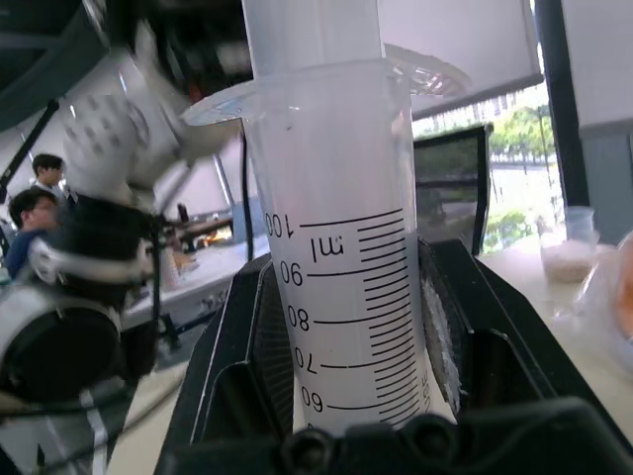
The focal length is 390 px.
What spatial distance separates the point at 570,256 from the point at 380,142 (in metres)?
0.55

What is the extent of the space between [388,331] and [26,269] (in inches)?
9.58

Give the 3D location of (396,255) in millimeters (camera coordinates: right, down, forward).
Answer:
(17, 4, 78)

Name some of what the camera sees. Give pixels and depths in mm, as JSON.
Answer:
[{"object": "scaled barrel", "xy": [337, 266], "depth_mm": 75}]

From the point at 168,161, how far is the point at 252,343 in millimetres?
201

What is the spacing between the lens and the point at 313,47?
0.07 metres

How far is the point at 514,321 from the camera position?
63 millimetres

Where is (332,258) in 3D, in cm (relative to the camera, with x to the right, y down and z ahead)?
(0.4, 0.4, 7.5)

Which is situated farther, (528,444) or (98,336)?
(98,336)

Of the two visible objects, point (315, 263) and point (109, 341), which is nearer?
point (315, 263)

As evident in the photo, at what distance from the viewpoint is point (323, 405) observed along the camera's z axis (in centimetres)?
8.5

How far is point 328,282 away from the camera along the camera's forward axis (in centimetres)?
7.6

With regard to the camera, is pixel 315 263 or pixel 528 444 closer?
pixel 528 444

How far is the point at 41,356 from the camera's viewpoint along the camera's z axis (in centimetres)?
21.5

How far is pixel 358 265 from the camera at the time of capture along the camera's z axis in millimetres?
75

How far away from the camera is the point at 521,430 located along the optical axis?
57 mm

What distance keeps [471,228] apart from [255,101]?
2.957 feet

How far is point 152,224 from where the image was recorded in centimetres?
25.5
